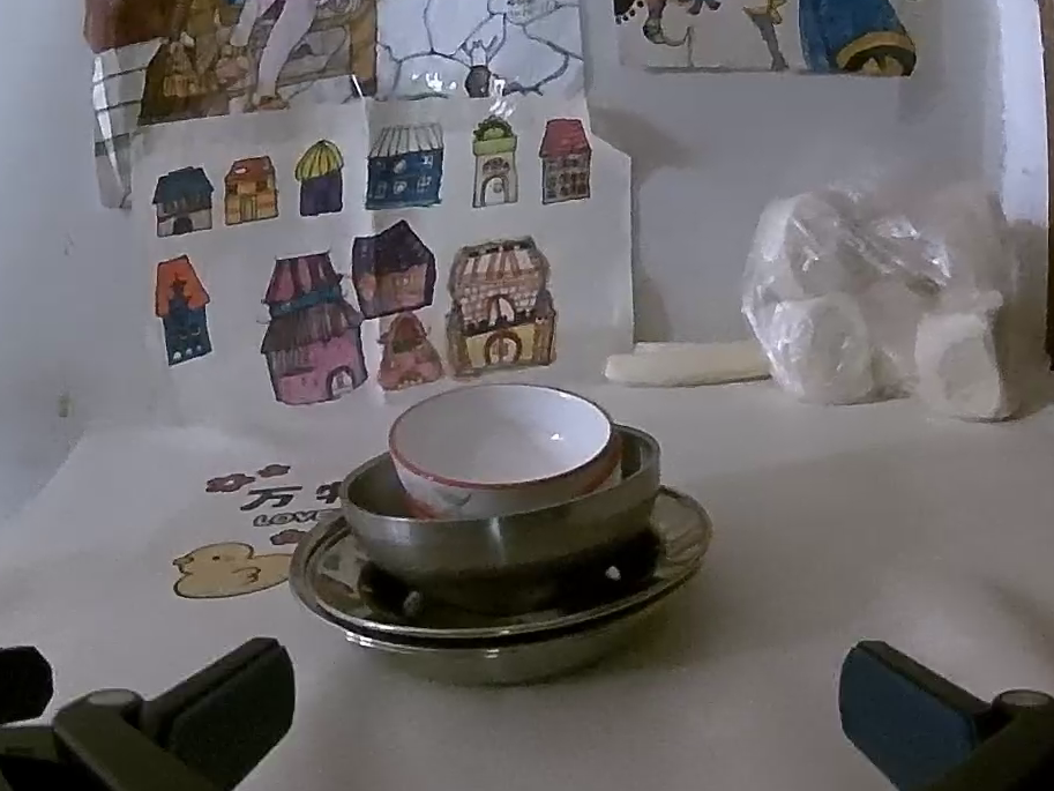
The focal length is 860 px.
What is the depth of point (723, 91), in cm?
60.2
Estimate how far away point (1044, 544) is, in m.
0.353
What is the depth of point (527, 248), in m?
0.620
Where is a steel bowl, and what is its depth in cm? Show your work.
Location: (501, 564)
Opposite edges: (362, 545), (653, 509)
Size in the image = √((653 − 362)² + (545 − 509)²) = 293 px
Physical size ≈ 10.5 cm
Depth = focal length × physical size ÷ size in the image = 860 × 10.5 ÷ 293 = 30.8 cm
